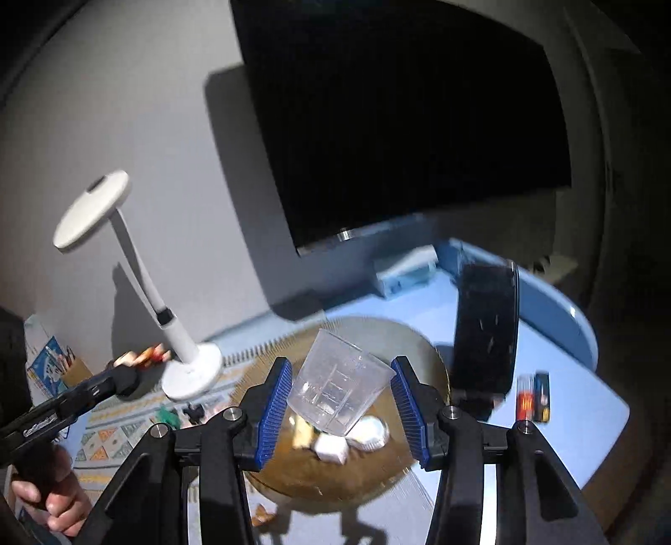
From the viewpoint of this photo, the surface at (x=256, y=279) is 54 cm away.
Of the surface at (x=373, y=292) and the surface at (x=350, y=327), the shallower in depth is the surface at (x=350, y=327).
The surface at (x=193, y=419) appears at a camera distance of 35 cm.
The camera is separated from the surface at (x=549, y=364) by 29 cm.
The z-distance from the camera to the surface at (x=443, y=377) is 26 cm.
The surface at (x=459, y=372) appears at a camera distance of 27 cm.
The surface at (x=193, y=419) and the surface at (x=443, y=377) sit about 38 cm from each other.
